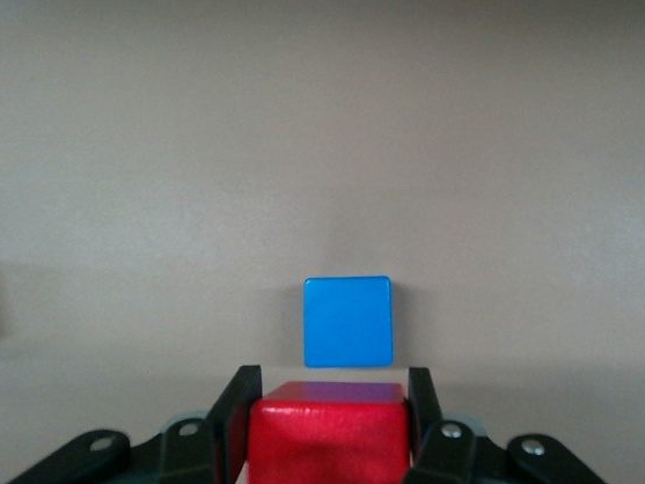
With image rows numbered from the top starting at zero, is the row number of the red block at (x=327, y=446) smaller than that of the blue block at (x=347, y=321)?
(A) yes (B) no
(B) no
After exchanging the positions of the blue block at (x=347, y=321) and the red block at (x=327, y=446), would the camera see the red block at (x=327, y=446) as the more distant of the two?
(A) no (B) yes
(B) yes
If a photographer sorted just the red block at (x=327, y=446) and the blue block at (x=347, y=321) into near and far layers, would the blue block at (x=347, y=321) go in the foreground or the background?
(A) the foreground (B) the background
(B) the background
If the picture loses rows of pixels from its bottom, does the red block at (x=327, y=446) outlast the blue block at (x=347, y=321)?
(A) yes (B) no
(B) no
